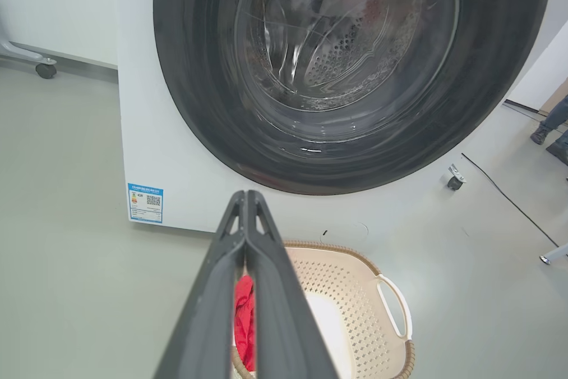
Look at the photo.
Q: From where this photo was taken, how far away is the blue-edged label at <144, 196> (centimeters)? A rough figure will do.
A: 55 centimeters
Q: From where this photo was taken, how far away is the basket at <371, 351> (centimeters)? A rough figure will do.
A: 47 centimeters
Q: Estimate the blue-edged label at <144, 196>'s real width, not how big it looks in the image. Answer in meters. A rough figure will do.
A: 0.07 meters
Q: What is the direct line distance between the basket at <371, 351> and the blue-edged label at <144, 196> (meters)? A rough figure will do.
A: 0.51 meters
